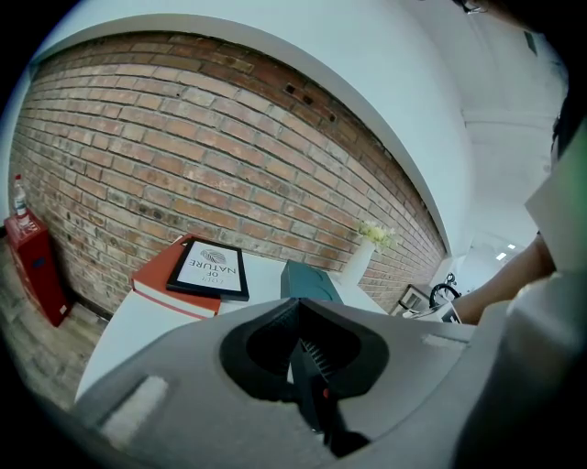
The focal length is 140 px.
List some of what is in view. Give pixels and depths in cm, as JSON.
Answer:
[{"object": "brick wall", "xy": [182, 147], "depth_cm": 32.4}]

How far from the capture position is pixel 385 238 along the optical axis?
0.52m

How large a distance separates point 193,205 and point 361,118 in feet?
2.33

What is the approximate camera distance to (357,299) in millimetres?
526

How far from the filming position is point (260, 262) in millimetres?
498

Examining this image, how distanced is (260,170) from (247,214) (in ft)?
0.52

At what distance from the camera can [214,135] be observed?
34.7cm

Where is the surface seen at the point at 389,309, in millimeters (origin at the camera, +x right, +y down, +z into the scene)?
(1112, 916, 1322)

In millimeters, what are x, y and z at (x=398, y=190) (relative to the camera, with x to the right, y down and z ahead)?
(627, -248, 708)

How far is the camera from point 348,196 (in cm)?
59.3

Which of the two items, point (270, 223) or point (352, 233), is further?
point (352, 233)

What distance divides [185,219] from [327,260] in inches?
24.79

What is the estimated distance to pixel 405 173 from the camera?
0.69 m

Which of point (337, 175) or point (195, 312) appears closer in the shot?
point (195, 312)

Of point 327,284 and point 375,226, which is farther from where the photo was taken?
point 375,226

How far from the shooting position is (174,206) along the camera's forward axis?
372mm

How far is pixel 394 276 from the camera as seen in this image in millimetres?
1047

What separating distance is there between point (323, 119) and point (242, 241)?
0.56 meters
